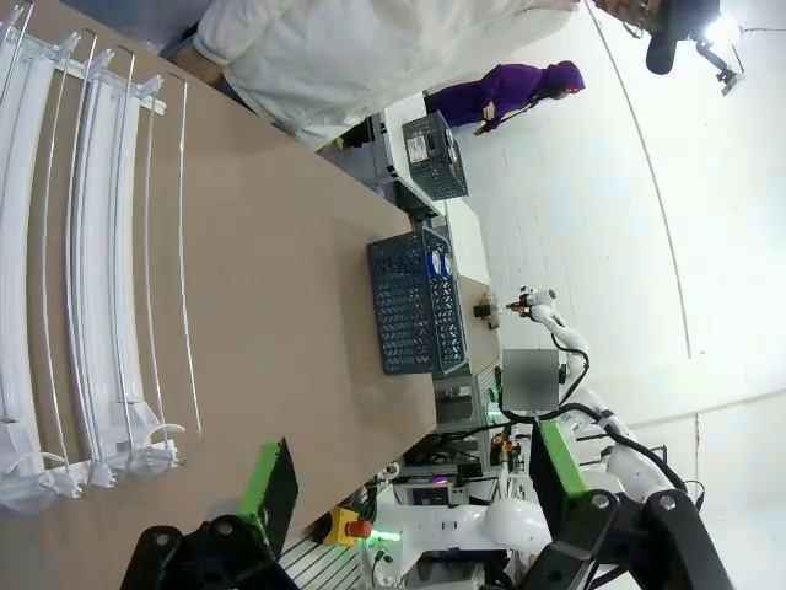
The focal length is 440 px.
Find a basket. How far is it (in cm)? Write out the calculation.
Location: (415, 301)
Endpoints: (407, 233), (425, 371)
Size in the image = √((425 - 407)² + (371 - 233)²) = 139 px
Physical size ≈ 27.2 cm
Depth = focal length · physical size / size in the image = 440 · 27.2 / 139 = 86.1 cm
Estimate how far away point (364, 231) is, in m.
0.912
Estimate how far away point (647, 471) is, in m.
0.873
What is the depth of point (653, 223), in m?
4.062
